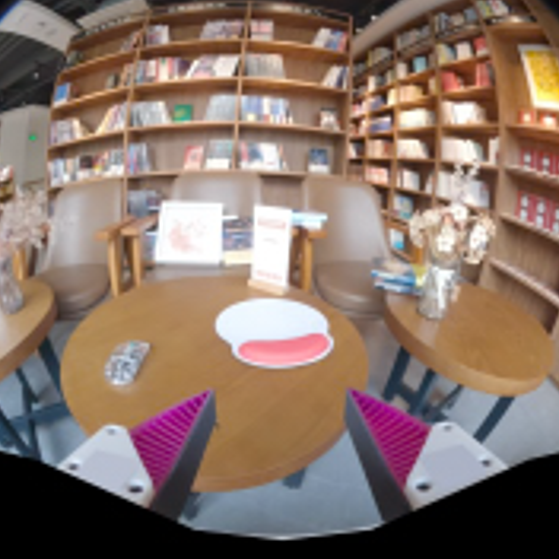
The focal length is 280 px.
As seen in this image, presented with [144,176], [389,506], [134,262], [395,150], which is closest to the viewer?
[389,506]

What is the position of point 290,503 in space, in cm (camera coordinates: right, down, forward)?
(3.1, 66.0, 61.9)

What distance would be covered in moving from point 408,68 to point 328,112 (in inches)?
66.52

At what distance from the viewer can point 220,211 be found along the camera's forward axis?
4.037 ft

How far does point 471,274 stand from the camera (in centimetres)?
208.2

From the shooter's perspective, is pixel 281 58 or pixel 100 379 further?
pixel 281 58

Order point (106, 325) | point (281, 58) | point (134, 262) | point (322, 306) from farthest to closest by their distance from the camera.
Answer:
1. point (281, 58)
2. point (134, 262)
3. point (322, 306)
4. point (106, 325)

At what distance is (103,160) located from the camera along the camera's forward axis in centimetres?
183.3

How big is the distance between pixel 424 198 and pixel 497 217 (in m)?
1.32

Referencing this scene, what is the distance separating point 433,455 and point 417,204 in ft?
11.23

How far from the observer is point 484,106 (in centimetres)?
157.0

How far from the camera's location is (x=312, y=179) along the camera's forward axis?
1.35 m

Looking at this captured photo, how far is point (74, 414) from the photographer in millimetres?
284

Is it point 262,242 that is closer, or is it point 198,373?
point 198,373

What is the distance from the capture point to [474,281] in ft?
6.67

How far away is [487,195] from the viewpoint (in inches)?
71.02

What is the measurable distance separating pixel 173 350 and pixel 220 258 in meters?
0.77

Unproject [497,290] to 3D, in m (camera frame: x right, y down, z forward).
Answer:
(1.800, 0.076, 1.771)

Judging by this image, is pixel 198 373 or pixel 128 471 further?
pixel 198 373

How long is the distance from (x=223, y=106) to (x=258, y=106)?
10.57 inches

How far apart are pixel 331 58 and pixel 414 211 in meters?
2.04

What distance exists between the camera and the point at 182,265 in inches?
45.61

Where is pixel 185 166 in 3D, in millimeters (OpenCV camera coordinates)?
(-793, -958, 2128)
